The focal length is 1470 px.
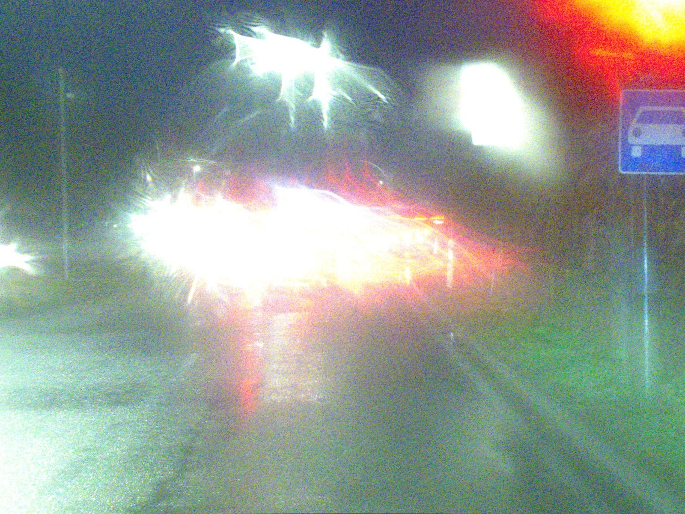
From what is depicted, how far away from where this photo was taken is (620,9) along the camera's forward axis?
10.3 metres

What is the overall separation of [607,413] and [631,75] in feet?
8.13

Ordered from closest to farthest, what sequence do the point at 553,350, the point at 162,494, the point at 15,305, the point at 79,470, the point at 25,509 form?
1. the point at 25,509
2. the point at 162,494
3. the point at 79,470
4. the point at 553,350
5. the point at 15,305

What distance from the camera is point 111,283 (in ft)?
100

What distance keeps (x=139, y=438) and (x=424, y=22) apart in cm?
1584

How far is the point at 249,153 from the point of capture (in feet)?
233

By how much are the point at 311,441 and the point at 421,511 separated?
7.50 ft

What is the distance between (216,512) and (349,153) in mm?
63730

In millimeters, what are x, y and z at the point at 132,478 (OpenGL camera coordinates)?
(-1291, -1349, -9014)

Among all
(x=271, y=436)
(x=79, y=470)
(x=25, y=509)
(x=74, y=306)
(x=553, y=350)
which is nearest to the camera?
(x=25, y=509)

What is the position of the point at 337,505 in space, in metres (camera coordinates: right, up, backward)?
(-0.03, -1.36, -8.10)

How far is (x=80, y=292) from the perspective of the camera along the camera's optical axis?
2780cm

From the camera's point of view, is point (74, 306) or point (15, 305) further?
point (74, 306)

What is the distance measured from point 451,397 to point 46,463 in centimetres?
459

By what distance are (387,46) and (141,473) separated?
1660 centimetres

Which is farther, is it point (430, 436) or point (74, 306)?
point (74, 306)

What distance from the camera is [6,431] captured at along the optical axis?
1059 cm

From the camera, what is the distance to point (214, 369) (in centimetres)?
1523

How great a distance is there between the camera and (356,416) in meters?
11.8

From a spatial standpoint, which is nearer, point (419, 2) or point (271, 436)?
point (271, 436)

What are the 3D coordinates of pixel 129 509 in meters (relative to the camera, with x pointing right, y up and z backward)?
(-1.15, -1.35, -7.90)

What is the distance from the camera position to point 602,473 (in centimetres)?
1005

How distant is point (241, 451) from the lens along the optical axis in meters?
9.91
